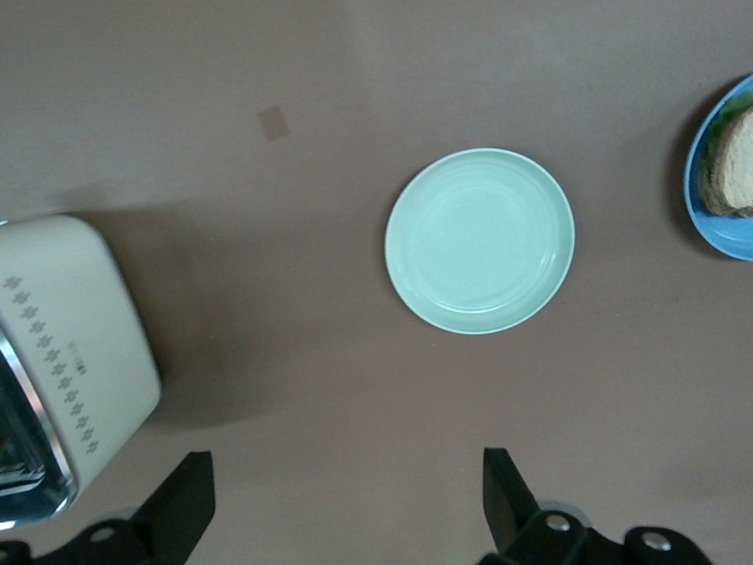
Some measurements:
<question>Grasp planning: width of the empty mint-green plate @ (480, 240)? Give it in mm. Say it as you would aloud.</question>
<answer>two hundred three millimetres</answer>
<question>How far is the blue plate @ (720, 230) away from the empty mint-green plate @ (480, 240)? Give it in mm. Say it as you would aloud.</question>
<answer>two hundred sixty-one millimetres</answer>
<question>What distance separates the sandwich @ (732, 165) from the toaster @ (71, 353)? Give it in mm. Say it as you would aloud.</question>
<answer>six hundred twenty-nine millimetres</answer>
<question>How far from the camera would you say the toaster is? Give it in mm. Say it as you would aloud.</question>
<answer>three hundred ninety-nine millimetres</answer>
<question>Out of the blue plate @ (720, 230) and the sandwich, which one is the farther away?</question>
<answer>the blue plate</answer>
